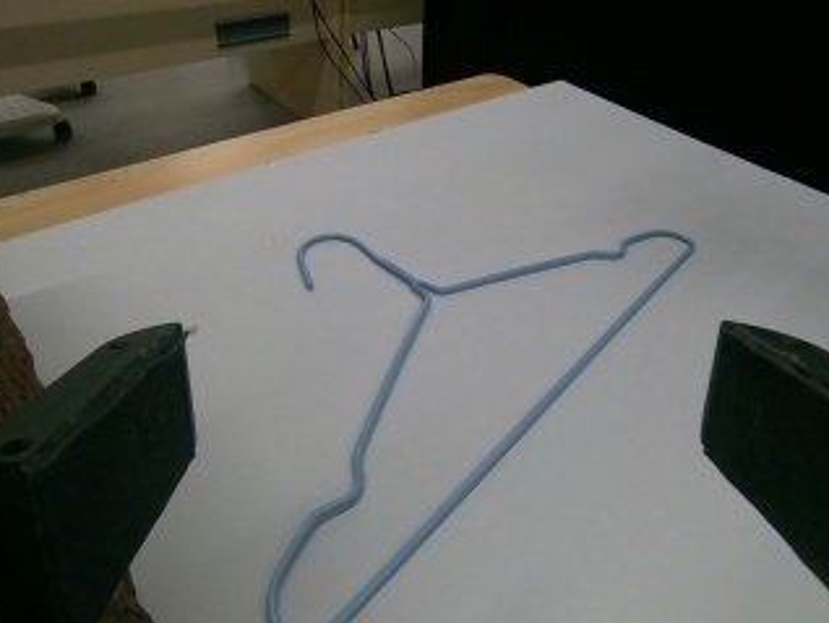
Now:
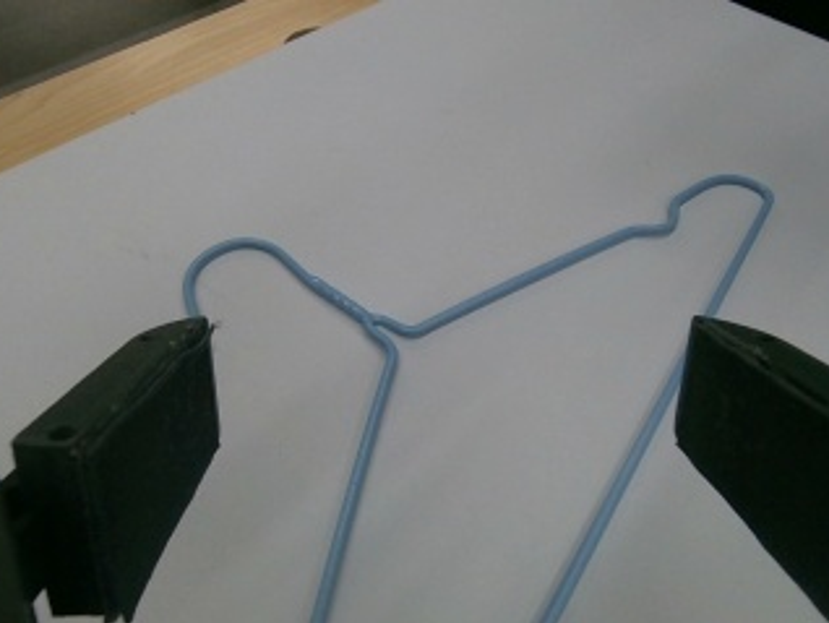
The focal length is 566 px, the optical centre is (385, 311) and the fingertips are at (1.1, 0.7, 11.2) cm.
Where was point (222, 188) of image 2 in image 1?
[323, 207]
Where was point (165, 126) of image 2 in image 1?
[286, 172]
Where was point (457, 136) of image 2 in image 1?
[479, 192]
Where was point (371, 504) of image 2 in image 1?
[403, 384]
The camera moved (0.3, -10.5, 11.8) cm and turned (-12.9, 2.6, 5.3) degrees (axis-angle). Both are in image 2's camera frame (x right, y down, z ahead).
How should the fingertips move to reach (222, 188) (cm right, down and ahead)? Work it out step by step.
In image 1: (323, 207)
Lens distortion: small
Without the rotation = (323, 207) rotated by (12.9, -2.6, -5.3) degrees = (275, 74)
Shift in y = 74 − 188 = -114 px
Pixels from centre = 74 − 311 = -237 px
Depth = (focal length × move down − pixels from centre × move ahead) / shift = (566 × (-10.5) − (-237) × 11.8) / (-114) = (-5943 − (-2796.6)) / (-114) = -3146.4 / (-114) = 27.6 cm
Right of the camera = (x − centre x) × depth / focal length = (222 − 385) × 27.6 / 566 = -7.9 cm
Down from the camera = (y − centre y) × depth / focal length = (188 − 311) × 27.6 / 566 = -6.0 cm
From the fingertips = (right, down, depth) − fingertips = (-7.9, -6.0, 27.6) − (1.1, 0.7, 11.2) = (-9.0, -6.7, 16.4) cm
Between the fingers? no
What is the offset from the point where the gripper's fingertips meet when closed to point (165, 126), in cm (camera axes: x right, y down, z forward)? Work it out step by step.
In image 1: (286, 172)
Lens distortion: small
Without the rotation = (286, 172) rotated by (12.9, -2.6, -5.3) degrees = (230, 37)
Shift in y = 37 − 126 = -89 px
Pixels from centre = 37 − 311 = -274 px
Depth = (focal length × move down − pixels from centre × move ahead) / shift = (566 × (-10.5) − (-274) × 11.8) / (-89) = (-5943 − (-3233.2)) / (-89) = -2709.8 / (-89) = 30.4 cm
Right of the camera = (x − centre x) × depth / focal length = (165 − 385) × 30.4 / 566 = -11.8 cm
Down from the camera = (y − centre y) × depth / focal length = (126 − 311) × 30.4 / 566 = -9.9 cm
From the fingertips = (right, down, depth) − fingertips = (-11.8, -9.9, 30.4) − (1.1, 0.7, 11.2) = (-12.9, -10.6, 19.2) cm
Between the fingers? no
